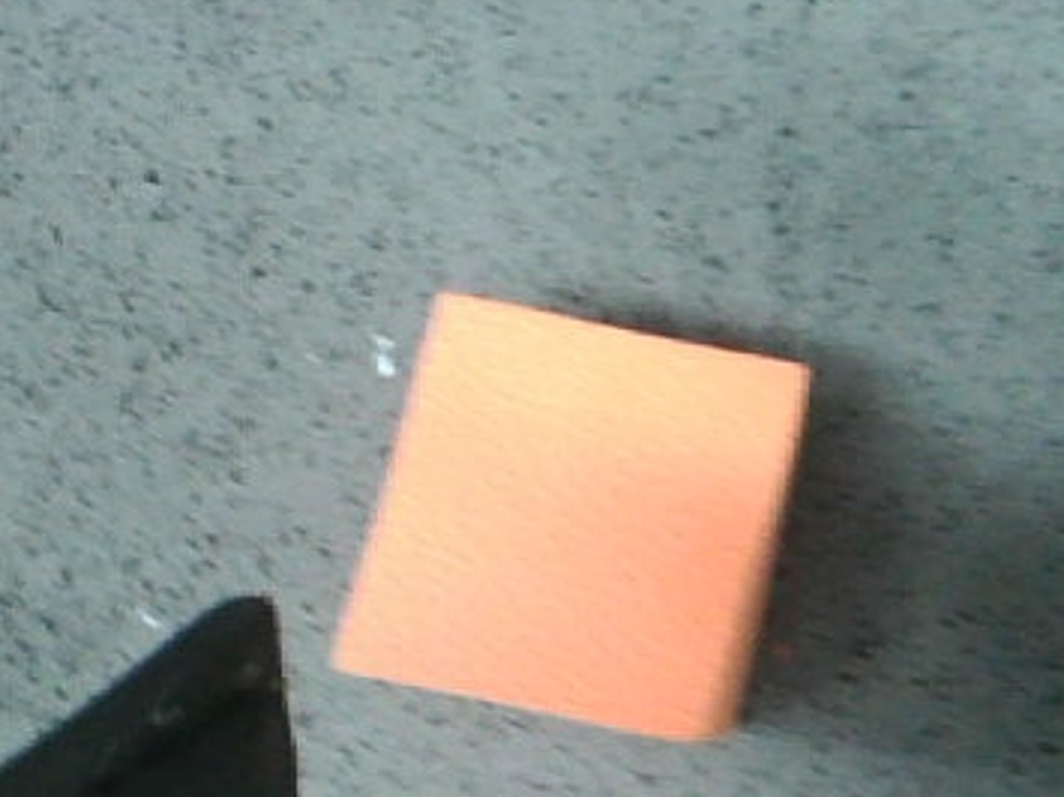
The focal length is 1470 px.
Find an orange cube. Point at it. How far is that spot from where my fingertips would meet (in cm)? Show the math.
Where the fingertips would meet: pixel (789, 687), depth ≈ 11.7 cm
Orange cube: pixel (585, 495), depth ≈ 22.5 cm
Forward = object depth − fingertip depth = 22.5 − 11.7 = 10.8 cm
Right of the fingertips ≈ -2.8 cm
Down from the fingertips ≈ 0.1 cm
Straight-line distance = √(forward² + right² + down²) = √(10.8² + (-2.8)² + 0.1²) = 11.2 cm
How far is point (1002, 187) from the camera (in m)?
0.30
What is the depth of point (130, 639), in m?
0.28
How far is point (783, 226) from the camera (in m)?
0.30
